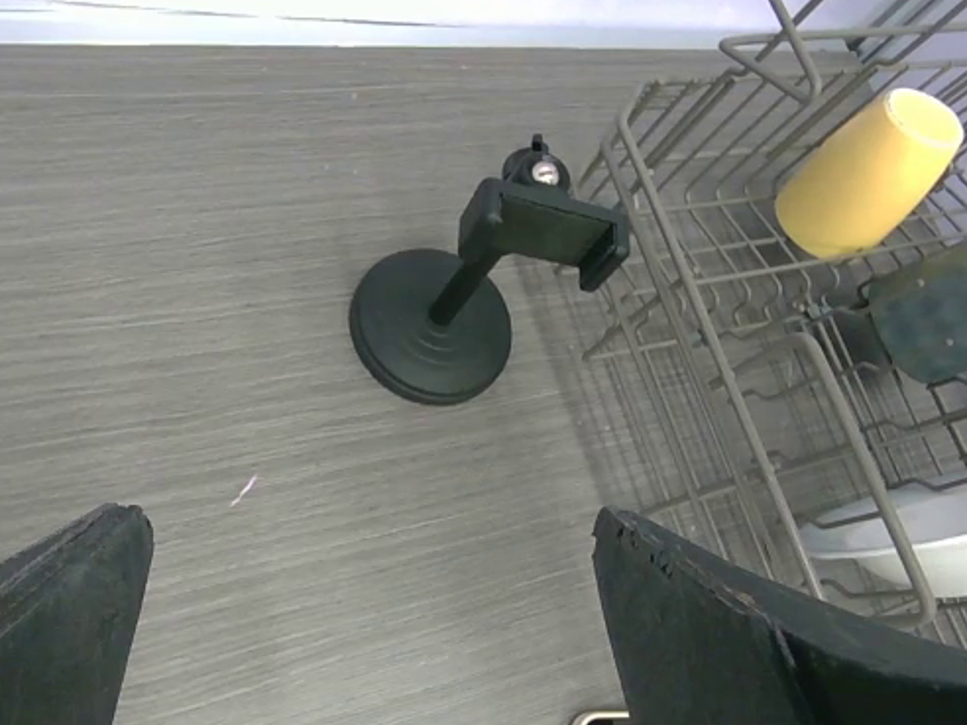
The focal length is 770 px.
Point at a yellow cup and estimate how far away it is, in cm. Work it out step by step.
Pixel: (869, 169)
Endpoints: (831, 134), (910, 213)
Size in pixels = √((910 - 831)² + (213 - 134)²) = 112 px
Actual size ≈ 7.9 cm
Distance = focal length × actual size / size in pixels = 770 × 7.9 / 112 = 54.3 cm
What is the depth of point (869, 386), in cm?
60.3
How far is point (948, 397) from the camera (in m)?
0.632
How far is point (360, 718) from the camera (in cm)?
43.5
